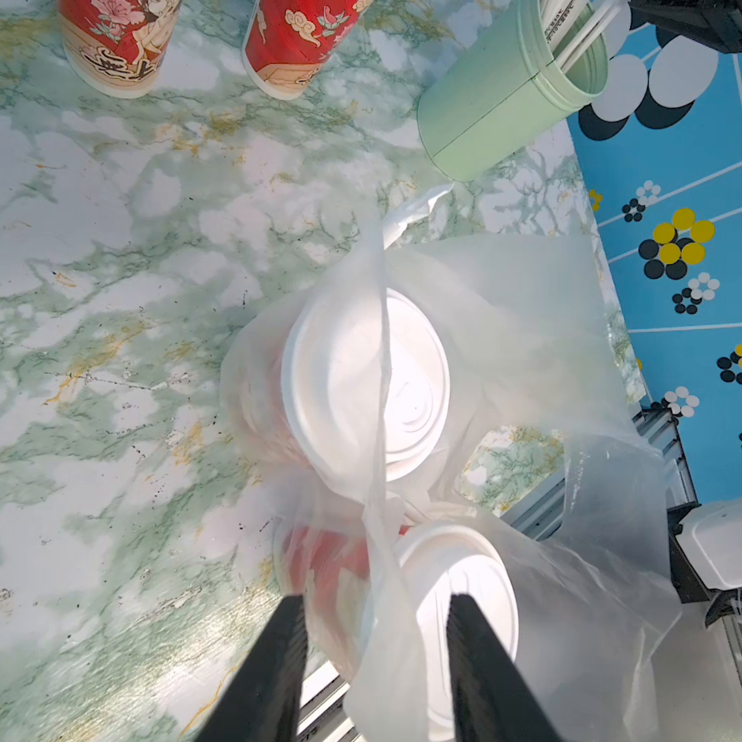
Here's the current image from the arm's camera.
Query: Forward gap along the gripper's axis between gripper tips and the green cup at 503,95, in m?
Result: 0.400 m.
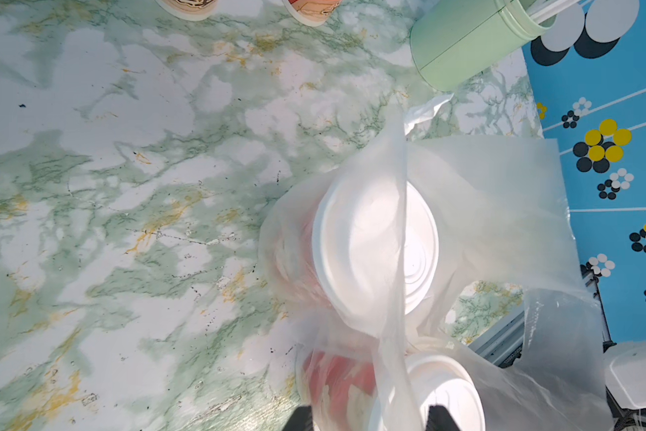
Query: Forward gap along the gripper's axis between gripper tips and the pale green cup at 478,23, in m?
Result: 0.395 m.
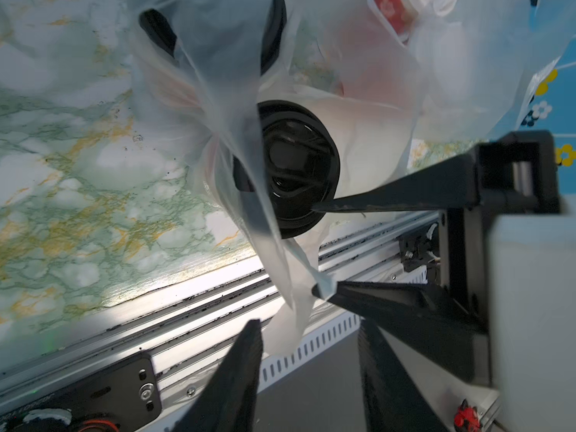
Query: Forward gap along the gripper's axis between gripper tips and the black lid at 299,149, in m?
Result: 0.099 m.
